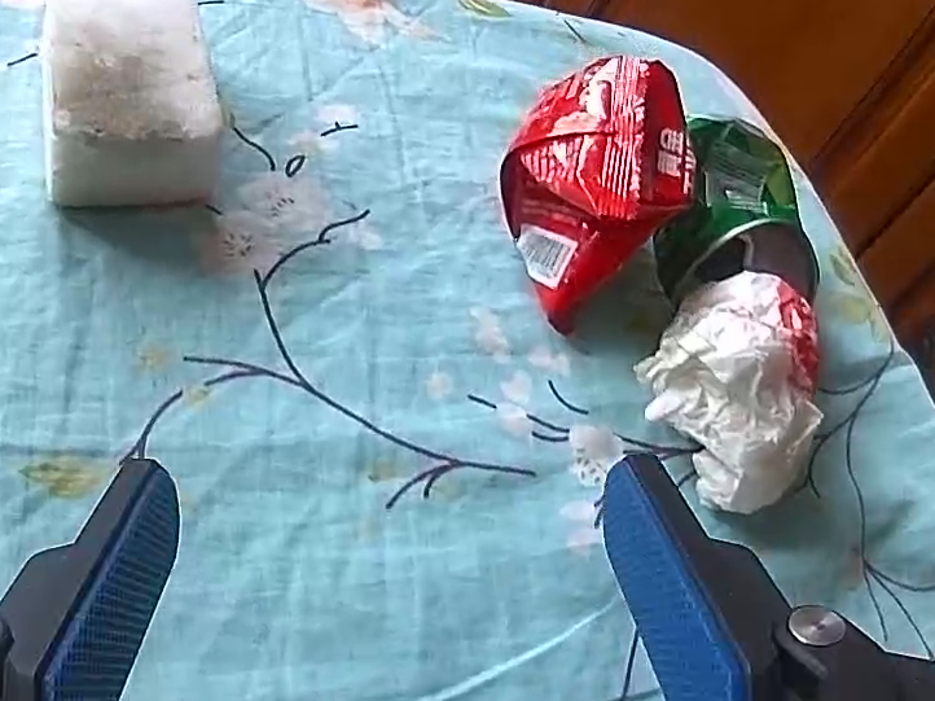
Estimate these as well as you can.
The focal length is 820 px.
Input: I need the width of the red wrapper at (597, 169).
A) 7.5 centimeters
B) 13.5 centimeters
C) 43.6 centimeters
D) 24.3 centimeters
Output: A
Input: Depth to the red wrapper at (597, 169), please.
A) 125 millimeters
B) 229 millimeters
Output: B
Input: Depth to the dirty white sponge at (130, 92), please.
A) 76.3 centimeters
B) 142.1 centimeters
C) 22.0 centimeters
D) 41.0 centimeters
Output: C
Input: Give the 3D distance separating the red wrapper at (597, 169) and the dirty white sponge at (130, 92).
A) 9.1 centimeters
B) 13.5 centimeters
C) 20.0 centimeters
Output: B
